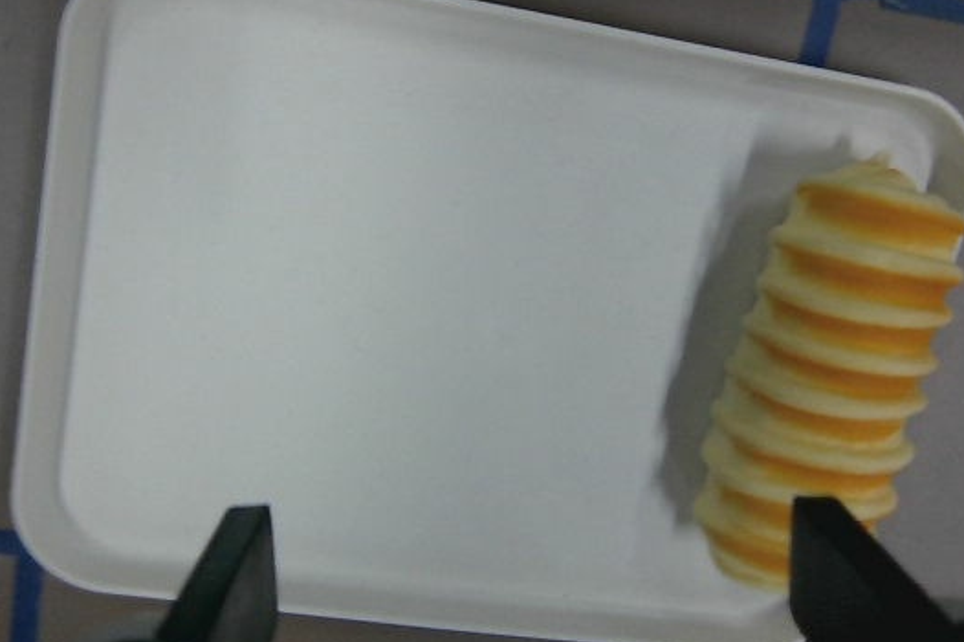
Query: From the camera, how far is the bread at (832, 358)? [cm]
Result: 26.7 centimeters
Query: In end-effector terms, how much left/right and up/down until the tool tip points at the bread at (832, 358)? [cm]
Result: right: 10.4 centimeters and up: 0.0 centimeters
